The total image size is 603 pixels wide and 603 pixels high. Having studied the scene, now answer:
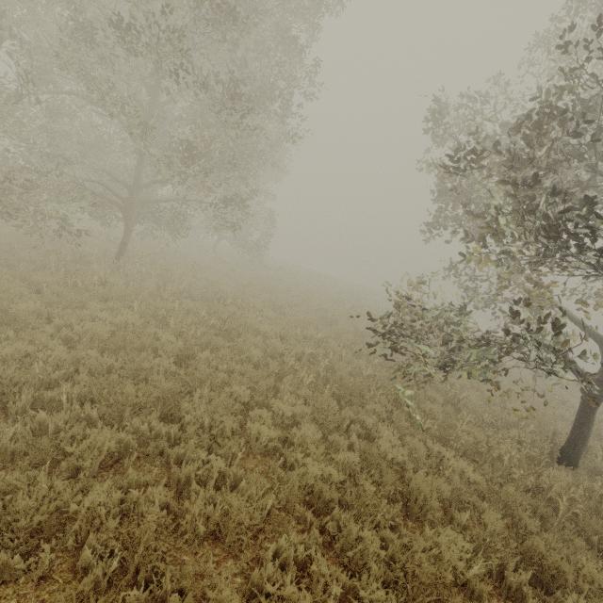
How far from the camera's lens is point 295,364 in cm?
872

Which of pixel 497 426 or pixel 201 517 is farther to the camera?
pixel 497 426

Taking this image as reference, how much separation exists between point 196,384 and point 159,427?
4.15 feet

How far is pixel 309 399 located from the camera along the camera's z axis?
6961mm

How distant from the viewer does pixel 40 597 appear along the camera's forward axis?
2689 mm

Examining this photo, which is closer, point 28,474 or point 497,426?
point 28,474

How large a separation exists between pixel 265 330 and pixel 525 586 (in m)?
8.51

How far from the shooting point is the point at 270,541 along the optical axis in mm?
3854

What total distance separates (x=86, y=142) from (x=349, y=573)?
57.0 ft

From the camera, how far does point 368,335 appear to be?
14.6m

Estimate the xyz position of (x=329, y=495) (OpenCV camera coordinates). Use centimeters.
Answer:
(42, 296, 461)

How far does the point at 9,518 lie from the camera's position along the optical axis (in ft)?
9.71

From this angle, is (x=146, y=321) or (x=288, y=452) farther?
(x=146, y=321)

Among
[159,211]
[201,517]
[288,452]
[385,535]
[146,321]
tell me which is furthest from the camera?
[159,211]

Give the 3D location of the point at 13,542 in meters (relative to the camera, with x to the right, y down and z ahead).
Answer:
(-2.80, 2.34, 2.93)

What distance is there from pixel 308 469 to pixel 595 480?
835 cm

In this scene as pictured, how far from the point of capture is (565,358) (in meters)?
4.91

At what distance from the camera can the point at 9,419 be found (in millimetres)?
4242

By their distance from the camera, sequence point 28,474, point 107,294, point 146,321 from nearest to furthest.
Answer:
point 28,474, point 146,321, point 107,294

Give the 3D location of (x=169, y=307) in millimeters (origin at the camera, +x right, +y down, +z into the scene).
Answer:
(-3773, 175, 8594)

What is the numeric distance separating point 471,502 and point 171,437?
5.48 meters

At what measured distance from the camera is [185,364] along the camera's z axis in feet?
24.1

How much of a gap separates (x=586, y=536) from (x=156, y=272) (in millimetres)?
14606
